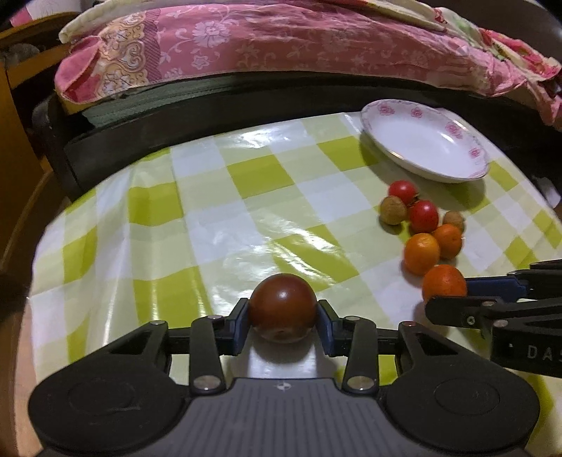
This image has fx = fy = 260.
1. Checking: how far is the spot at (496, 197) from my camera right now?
around 257 millimeters
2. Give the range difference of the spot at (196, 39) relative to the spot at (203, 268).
around 32 millimeters
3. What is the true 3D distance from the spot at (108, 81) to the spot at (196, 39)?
around 118 millimeters
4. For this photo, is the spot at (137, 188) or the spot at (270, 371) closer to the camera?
the spot at (270, 371)
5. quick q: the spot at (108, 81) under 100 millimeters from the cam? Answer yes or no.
no
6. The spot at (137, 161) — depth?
around 283 millimeters
